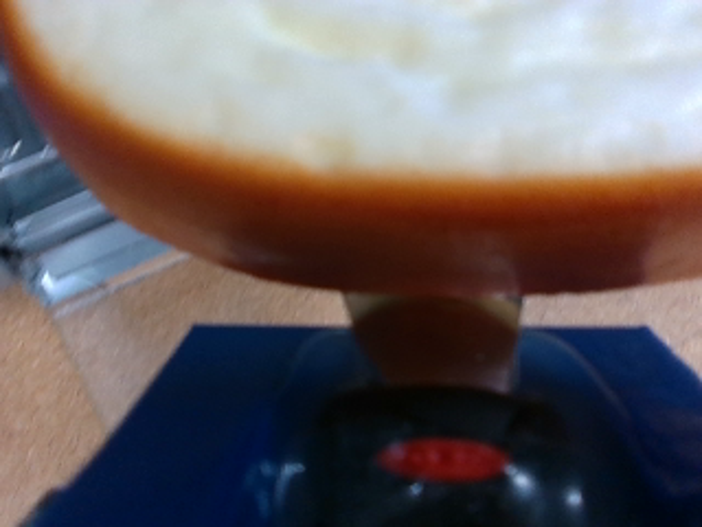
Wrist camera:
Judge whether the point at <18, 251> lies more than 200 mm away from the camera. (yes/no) Yes
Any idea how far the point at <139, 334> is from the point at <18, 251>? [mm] 91
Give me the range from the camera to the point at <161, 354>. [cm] 36.8
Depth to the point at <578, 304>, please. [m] 0.384
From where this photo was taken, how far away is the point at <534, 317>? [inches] 14.9
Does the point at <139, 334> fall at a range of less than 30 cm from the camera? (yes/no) No
